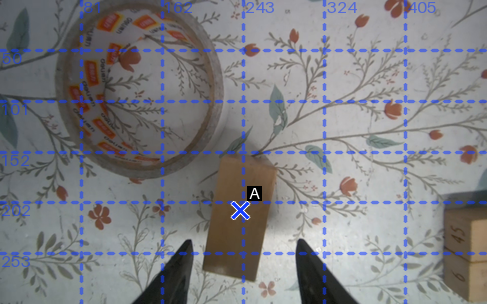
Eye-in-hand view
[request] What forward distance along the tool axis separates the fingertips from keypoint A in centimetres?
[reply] 0.8 cm.
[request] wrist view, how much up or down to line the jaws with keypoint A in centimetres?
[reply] Up 2.0 cm.
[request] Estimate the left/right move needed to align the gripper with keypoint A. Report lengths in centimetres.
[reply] Left 0.1 cm.
